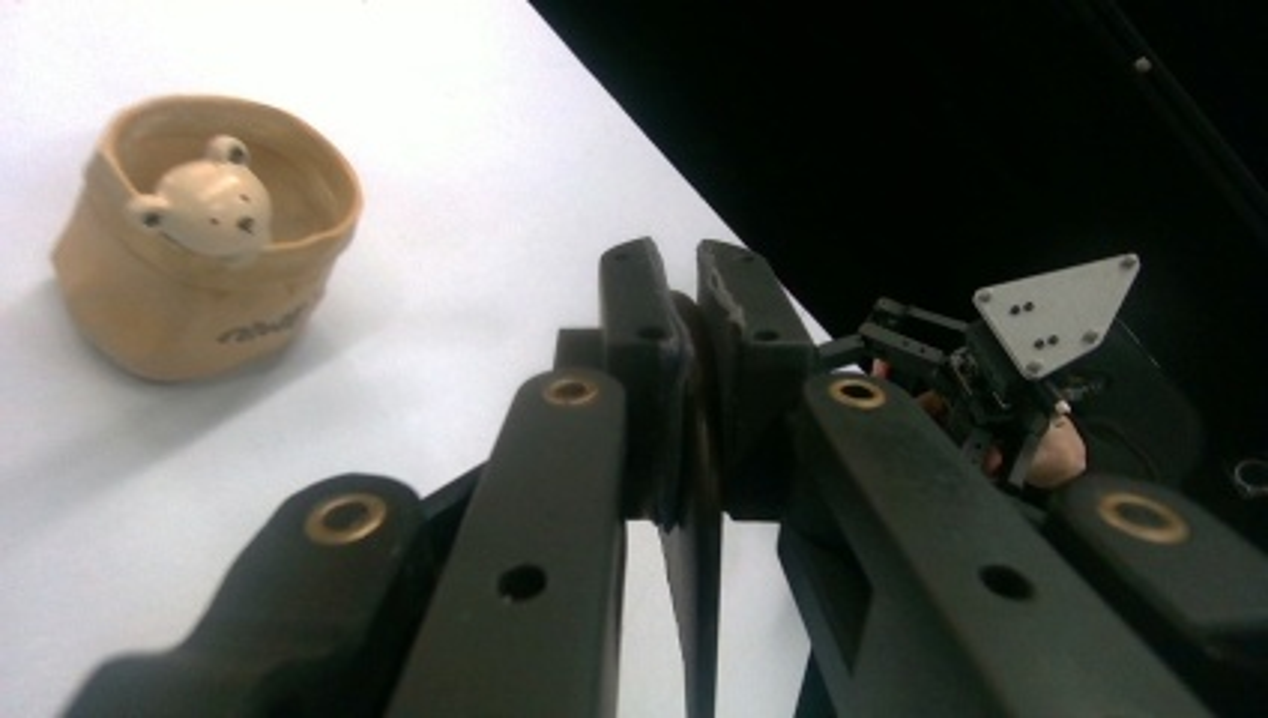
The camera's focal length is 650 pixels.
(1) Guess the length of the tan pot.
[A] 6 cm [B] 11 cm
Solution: B
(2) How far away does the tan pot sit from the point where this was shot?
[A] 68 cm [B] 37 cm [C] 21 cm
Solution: C
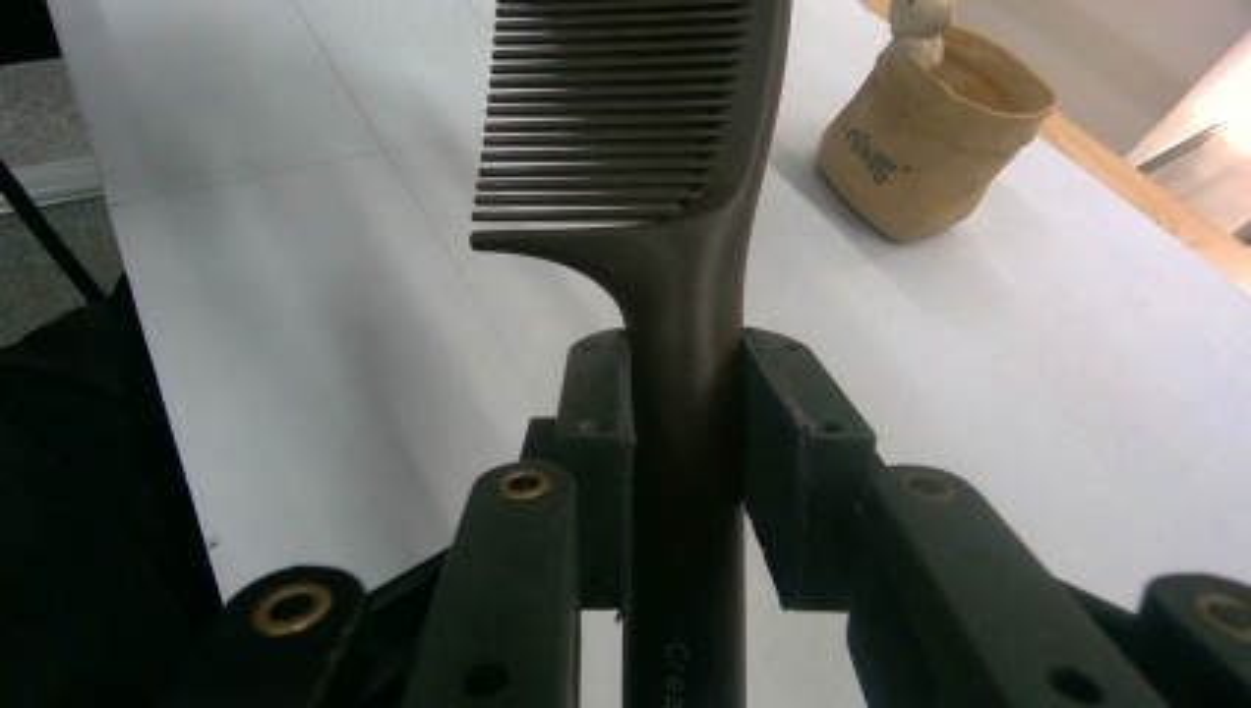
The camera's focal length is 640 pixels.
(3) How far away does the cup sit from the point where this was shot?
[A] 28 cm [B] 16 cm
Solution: A
